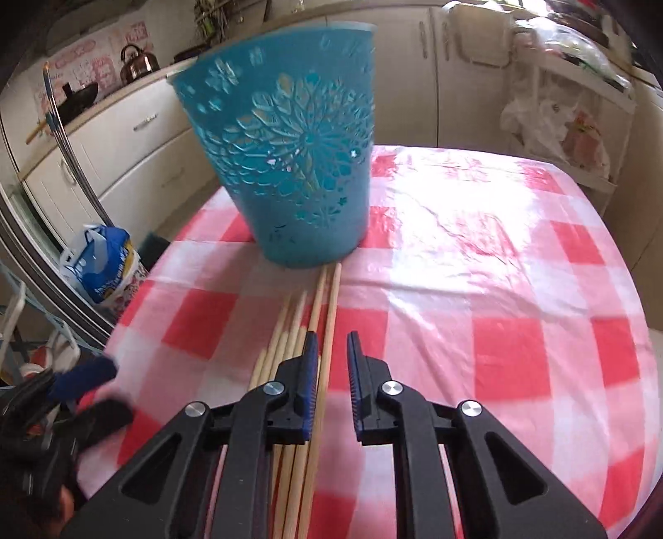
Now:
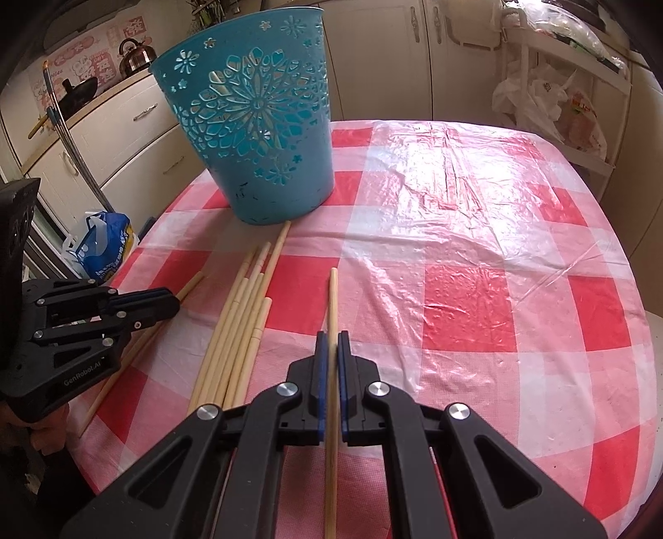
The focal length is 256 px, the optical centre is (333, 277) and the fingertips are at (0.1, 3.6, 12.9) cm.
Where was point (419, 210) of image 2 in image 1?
[458, 255]
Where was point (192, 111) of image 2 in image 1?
[225, 138]
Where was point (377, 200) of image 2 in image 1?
[416, 242]
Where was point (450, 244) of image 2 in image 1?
[492, 295]
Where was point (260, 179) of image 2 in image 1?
[301, 222]
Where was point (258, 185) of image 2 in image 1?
[298, 228]
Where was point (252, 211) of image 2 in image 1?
[286, 253]
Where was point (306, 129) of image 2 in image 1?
[354, 169]
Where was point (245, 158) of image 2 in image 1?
[287, 199]
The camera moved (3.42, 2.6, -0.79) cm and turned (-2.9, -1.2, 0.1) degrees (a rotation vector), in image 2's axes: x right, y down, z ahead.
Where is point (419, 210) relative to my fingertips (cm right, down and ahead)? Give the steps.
Same point in image 1: (458, 255)
Lens distortion: too large to triangulate
Estimated depth: about 18.2 cm
Right of the camera: about 6.6 cm
Down from the camera: about -5.2 cm
From the fingertips = (right, down, depth) - fingertips = (6.6, -5.2, 18.2) - (0.1, 3.6, 12.9) = (6.5, -8.8, 5.3) cm
Would closing now pinch that exact spot? no
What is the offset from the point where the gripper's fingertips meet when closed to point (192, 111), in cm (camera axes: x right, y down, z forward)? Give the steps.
Same point in image 1: (225, 138)
Lens distortion: too large to triangulate
Estimated depth: about 11.6 cm
Right of the camera: about -8.8 cm
Down from the camera: about -10.4 cm
From the fingertips = (right, down, depth) - fingertips = (-8.8, -10.4, 11.6) - (0.1, 3.6, 12.9) = (-8.9, -14.0, -1.3) cm
Would closing now pinch that exact spot? no
